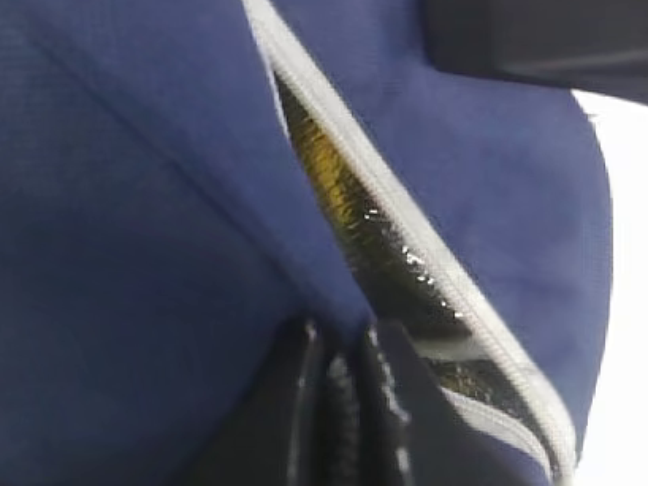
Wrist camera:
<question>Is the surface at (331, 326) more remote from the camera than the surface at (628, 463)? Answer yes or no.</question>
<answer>No.</answer>
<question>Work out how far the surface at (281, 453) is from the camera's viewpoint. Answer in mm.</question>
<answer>84 mm.</answer>
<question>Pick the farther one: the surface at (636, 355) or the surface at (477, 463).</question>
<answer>The surface at (636, 355).</answer>
